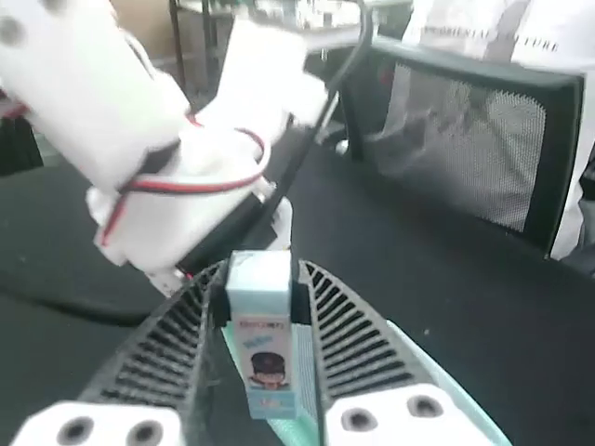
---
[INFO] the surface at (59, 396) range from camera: 30.8 cm
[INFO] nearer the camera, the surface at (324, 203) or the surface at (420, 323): The surface at (420, 323)
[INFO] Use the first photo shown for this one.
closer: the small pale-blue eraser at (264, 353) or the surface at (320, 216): The small pale-blue eraser at (264, 353)
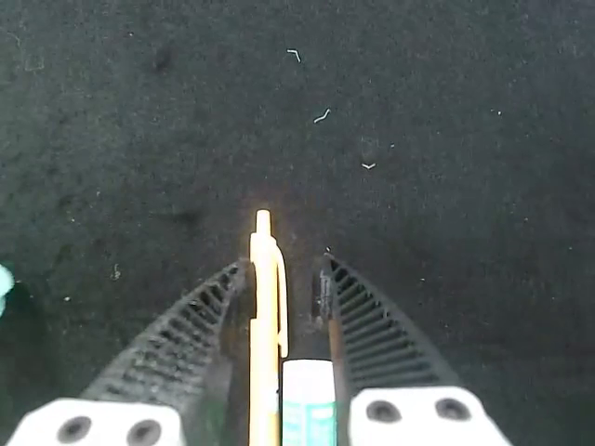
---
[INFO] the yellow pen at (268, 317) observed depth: 15.3 cm
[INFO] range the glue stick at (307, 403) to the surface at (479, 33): 18.2 cm
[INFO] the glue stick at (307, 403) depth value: 14.8 cm
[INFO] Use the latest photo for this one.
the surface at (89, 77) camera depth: 20.5 cm
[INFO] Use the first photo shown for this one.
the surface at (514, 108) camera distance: 50.4 cm
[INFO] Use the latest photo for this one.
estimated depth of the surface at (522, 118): 19.0 cm
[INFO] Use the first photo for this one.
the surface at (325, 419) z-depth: 7.5 cm
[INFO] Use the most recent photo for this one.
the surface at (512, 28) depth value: 20.1 cm
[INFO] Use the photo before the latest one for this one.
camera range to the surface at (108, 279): 40.9 cm
